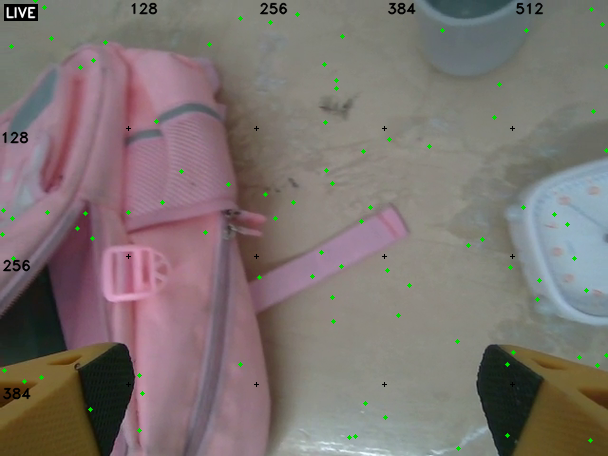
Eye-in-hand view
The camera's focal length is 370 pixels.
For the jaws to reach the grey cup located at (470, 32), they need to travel 10 cm right, 8 cm up and 18 cm forward.
